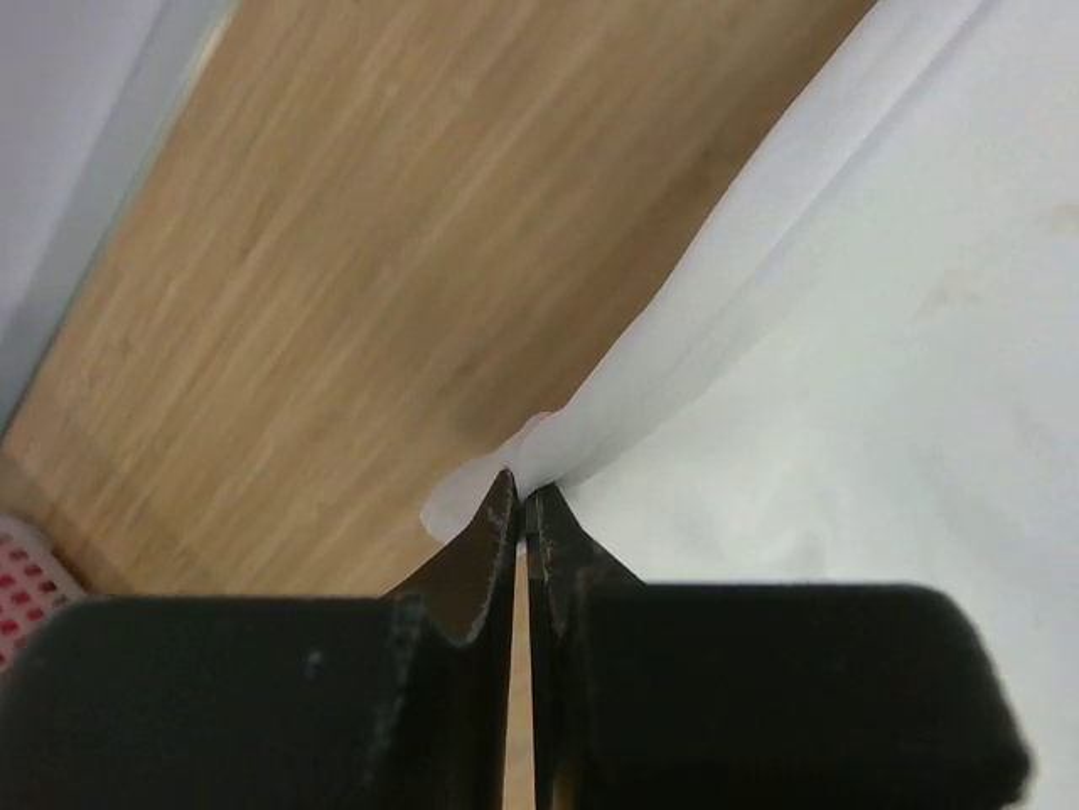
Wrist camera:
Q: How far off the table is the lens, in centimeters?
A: Roughly 22.0cm
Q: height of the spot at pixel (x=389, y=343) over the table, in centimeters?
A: Roughly 0.0cm
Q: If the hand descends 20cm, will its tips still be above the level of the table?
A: No
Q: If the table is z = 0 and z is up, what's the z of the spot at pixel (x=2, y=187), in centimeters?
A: Roughly 2.6cm
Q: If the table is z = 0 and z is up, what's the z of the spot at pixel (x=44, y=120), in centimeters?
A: Roughly 2.1cm
